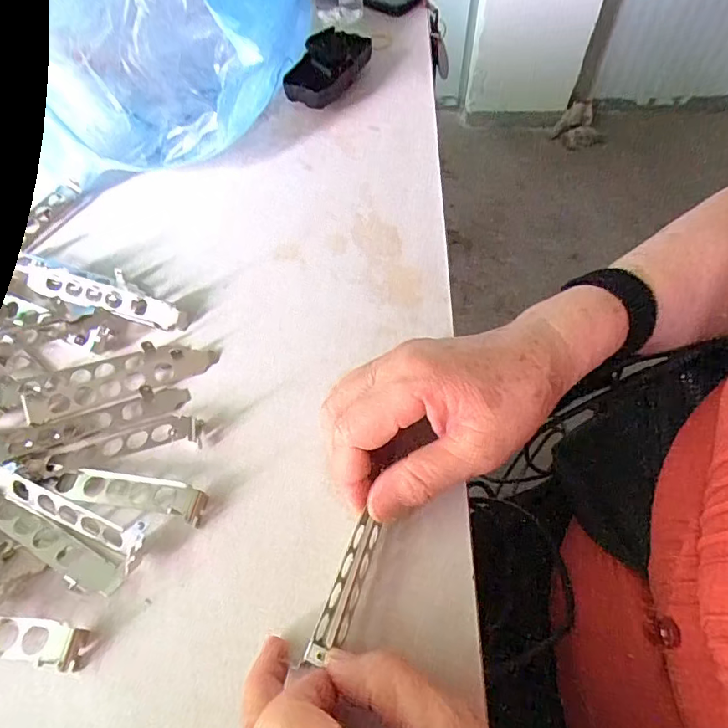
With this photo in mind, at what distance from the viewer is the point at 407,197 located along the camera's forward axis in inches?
16.92

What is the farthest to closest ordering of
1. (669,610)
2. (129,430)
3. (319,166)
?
(319,166) > (129,430) > (669,610)

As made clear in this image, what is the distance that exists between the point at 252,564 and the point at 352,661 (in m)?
0.083

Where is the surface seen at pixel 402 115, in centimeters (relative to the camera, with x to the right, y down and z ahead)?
(3.7, -23.8, 48.3)

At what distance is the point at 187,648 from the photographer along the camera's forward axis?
259mm

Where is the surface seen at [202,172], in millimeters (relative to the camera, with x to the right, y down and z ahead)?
(-143, -170, 447)

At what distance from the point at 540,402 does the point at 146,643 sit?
23.7cm

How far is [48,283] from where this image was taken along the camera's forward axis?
36.6 cm

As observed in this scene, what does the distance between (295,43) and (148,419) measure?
386 mm

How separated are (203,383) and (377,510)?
0.505ft

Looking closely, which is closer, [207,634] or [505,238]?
[207,634]

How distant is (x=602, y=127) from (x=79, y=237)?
1592 millimetres

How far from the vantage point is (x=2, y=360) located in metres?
0.346

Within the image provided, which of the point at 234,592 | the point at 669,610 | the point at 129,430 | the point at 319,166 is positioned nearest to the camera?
the point at 669,610

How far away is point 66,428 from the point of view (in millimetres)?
316

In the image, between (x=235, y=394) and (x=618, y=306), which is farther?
(x=235, y=394)

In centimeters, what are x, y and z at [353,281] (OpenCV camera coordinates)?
(-0.8, -6.2, 38.2)

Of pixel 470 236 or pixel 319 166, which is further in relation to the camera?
pixel 470 236

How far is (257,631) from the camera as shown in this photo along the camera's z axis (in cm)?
26.2

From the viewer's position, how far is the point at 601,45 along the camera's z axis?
1308 mm

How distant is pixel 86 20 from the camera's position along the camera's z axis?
1.437ft

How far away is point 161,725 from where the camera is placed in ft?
0.793

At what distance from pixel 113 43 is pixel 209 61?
83 mm
